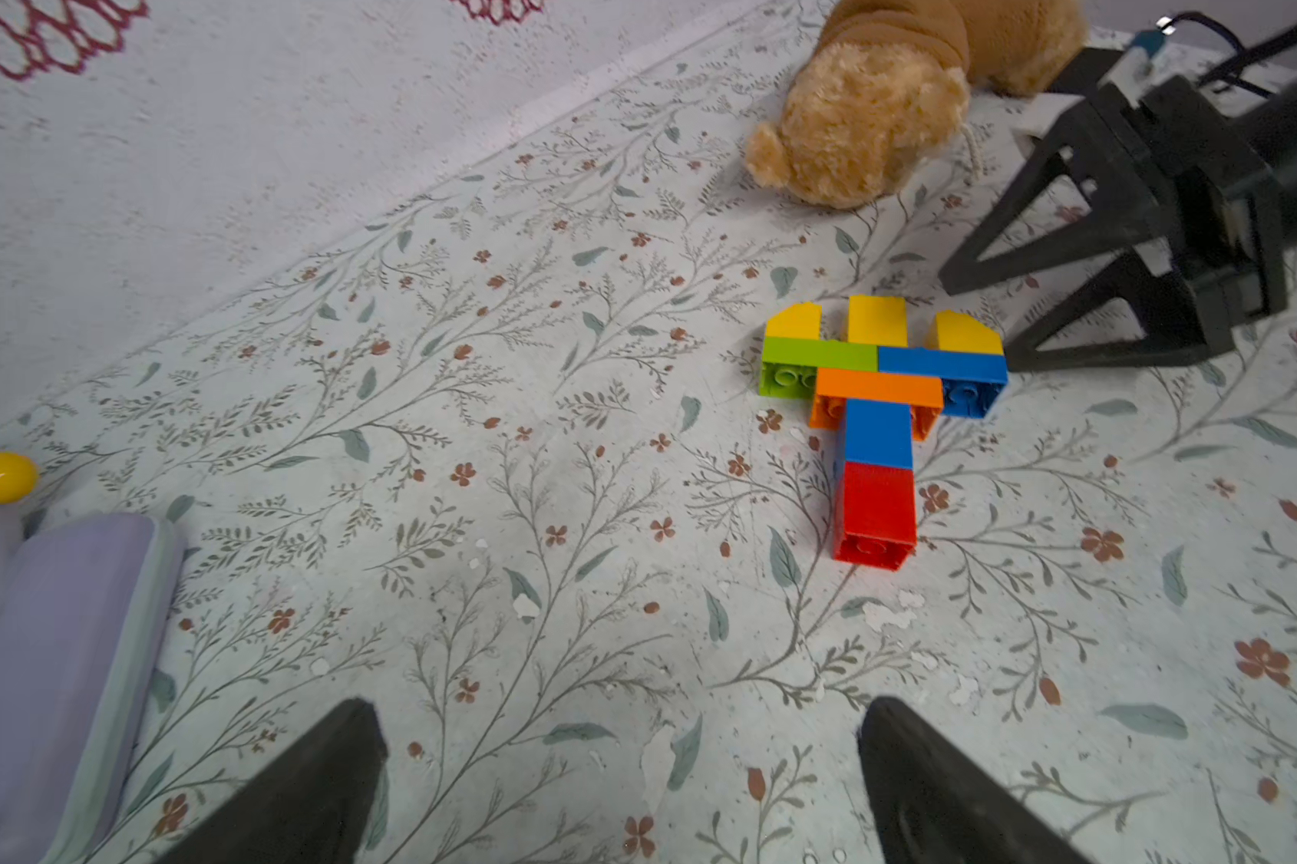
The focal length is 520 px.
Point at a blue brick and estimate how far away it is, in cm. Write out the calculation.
Pixel: (876, 423)
Endpoints: (844, 429), (911, 438)
Size in pixels = sqrt((911 - 844)^2 + (438 - 429)^2) = 68 px
True size ≈ 3.3 cm
Depth = focal length * true size / size in pixels = 520 * 3.3 / 68 = 25.2 cm
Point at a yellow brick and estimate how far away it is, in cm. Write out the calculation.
Pixel: (876, 314)
Endpoints: (848, 319), (906, 322)
Size in pixels = sqrt((906 - 848)^2 + (322 - 319)^2) = 58 px
True size ≈ 3.3 cm
Depth = focal length * true size / size in pixels = 520 * 3.3 / 58 = 29.6 cm
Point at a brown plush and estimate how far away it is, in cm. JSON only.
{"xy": [922, 39], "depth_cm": 33.0}
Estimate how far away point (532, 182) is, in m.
0.499
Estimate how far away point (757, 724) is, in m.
0.231
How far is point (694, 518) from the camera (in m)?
0.288
